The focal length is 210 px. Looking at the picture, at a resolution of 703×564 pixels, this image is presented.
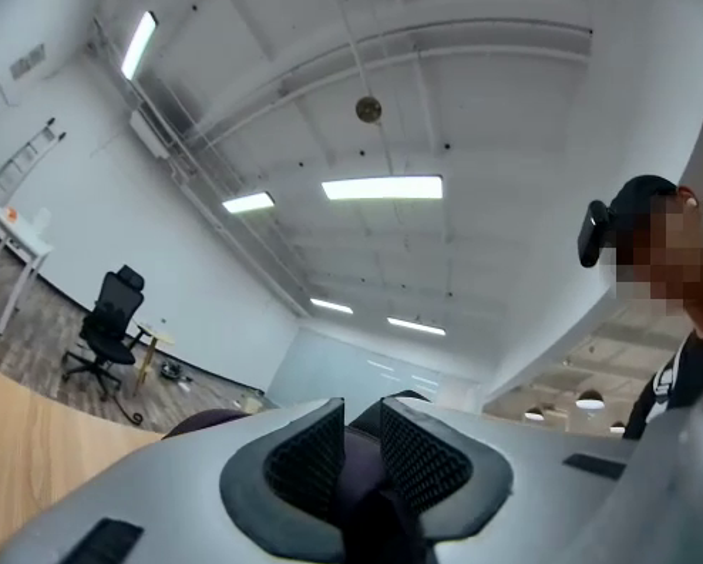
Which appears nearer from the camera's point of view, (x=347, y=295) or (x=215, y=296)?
(x=215, y=296)

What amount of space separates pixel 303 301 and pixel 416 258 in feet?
11.429

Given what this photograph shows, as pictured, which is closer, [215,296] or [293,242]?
[215,296]

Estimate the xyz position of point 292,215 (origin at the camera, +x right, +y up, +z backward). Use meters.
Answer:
(-1.230, 1.384, -4.358)

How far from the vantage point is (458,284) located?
3.936 metres

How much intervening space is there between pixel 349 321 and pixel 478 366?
3651 millimetres

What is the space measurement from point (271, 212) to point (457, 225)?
12.375 ft

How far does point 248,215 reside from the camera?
4.385 m

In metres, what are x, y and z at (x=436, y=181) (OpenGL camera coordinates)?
(0.693, 0.842, -1.638)

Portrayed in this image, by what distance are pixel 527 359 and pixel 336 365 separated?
4.388 meters

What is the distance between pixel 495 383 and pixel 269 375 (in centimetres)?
571.9

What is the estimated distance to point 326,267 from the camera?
5567 mm

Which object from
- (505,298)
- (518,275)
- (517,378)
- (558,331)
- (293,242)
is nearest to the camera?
(558,331)

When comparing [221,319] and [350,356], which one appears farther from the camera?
[350,356]

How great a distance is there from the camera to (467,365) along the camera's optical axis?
4569 mm

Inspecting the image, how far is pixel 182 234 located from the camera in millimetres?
3630

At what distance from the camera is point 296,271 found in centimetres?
571.4

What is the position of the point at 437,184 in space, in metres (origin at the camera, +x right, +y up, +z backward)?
(0.711, 0.825, -1.654)

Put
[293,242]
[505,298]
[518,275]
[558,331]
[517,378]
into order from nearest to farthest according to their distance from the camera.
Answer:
[558,331], [517,378], [518,275], [505,298], [293,242]

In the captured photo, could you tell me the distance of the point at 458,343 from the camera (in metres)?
4.939

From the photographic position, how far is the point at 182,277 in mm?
3715

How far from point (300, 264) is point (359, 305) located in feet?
6.721

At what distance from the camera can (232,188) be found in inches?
156.06
